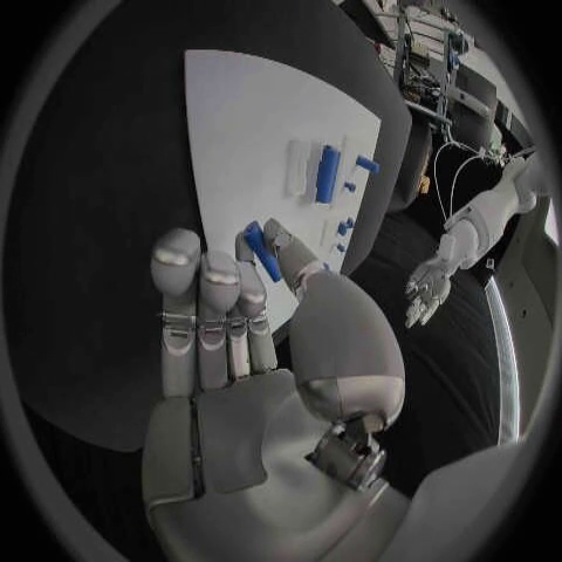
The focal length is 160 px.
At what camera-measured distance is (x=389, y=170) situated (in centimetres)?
40.8

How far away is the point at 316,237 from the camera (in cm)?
28.5

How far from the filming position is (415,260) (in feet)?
4.522

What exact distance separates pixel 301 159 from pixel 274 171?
0.037m

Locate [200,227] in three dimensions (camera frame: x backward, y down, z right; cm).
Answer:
(-14.4, -4.2, -7.5)

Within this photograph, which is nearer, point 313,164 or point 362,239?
point 313,164

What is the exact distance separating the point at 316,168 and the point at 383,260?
1.457m

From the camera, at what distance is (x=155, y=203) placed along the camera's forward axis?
103mm

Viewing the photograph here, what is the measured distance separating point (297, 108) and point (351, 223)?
0.253 meters

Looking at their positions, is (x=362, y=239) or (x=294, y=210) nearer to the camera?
(x=294, y=210)

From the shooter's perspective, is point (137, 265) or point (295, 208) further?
point (295, 208)

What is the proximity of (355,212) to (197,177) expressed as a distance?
36.8cm

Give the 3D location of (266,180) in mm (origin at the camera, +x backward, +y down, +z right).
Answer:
(-160, -87, -11)

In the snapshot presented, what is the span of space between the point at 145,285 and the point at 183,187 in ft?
0.286

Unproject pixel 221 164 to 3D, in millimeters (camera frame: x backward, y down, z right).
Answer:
(-121, -82, -48)

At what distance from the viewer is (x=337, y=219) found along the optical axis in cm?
30.8

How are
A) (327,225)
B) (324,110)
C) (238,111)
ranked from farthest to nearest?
(327,225)
(324,110)
(238,111)

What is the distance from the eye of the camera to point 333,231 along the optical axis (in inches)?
12.56

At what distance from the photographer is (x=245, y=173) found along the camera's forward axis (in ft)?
0.461

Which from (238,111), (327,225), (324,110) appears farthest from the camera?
(327,225)

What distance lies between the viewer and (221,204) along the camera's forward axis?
142 mm

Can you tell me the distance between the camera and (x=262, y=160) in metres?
0.144

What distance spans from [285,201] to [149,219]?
154 millimetres
